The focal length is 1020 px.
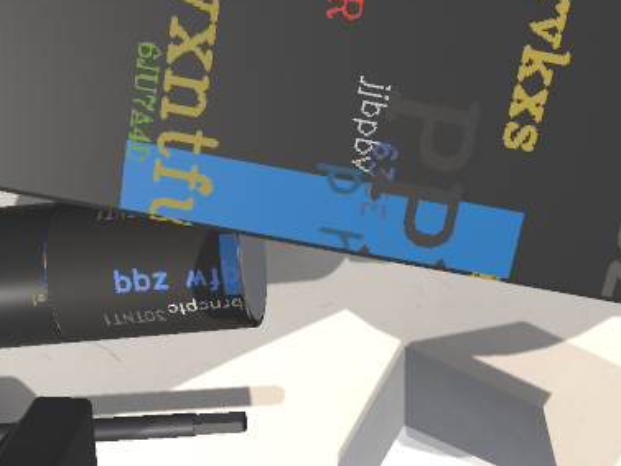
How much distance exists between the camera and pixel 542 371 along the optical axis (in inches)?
8.07

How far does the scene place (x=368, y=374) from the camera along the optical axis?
209 mm

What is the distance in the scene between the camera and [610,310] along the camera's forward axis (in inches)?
7.83

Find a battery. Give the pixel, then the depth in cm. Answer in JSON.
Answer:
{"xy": [101, 277], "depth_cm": 17.8}

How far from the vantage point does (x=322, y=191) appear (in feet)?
0.302

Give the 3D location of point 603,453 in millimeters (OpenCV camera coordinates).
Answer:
(61, 46, 211)

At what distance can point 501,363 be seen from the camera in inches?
8.08

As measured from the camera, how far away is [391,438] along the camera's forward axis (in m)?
0.181

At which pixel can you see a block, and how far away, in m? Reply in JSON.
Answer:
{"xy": [447, 443], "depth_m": 0.178}

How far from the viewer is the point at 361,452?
0.654ft

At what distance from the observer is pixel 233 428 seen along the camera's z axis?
0.669 feet

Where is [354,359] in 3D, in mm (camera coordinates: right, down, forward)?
(9, 26, 208)

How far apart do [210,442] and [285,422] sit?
17mm
